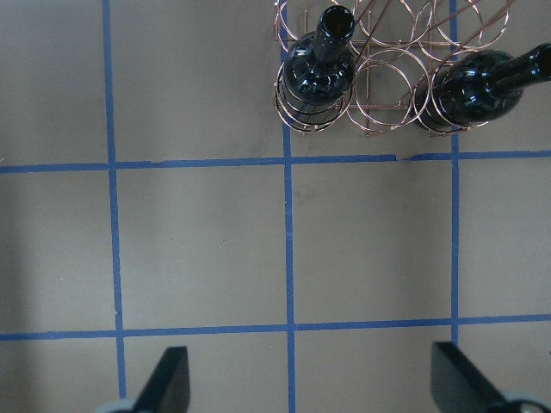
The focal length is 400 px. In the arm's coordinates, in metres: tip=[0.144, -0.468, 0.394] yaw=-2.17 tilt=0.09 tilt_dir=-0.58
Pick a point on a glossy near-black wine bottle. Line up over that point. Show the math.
Glossy near-black wine bottle: pixel (480, 88)
Spot straight below the gripper: (287, 246)
Offset right in the image: about 0.184 m
Offset up in the image: about 0.170 m
Image right, in the arm's axes = (cos(yaw), sin(yaw)) = (cos(-2.17), sin(-2.17)) = (-0.564, -0.826)
Image up, in the arm's axes = (-sin(yaw), cos(yaw)) = (0.826, -0.564)
Move = offset right * image right + offset up * image up = 0.184 * (-0.564, -0.826) + 0.170 * (0.826, -0.564) = (0.037, -0.248) m
New position = tip + move = (0.144, -0.468) + (0.037, -0.248) = (0.181, -0.716) m
Distance to move = sqrt(0.037^2 + (-0.248)^2) = 0.251 m
Lined up before the move (within 0.02 m)? 0.251 >= 0.02, so no
